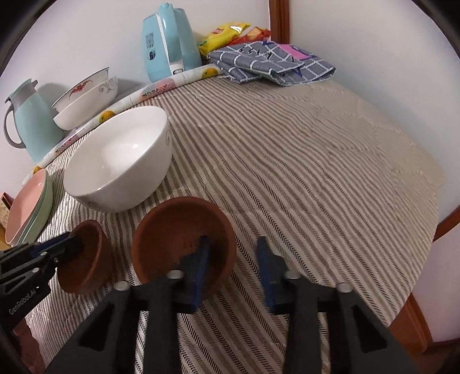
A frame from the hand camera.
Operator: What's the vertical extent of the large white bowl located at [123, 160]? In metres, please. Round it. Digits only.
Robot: 0.06
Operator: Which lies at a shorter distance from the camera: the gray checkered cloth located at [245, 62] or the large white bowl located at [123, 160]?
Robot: large white bowl
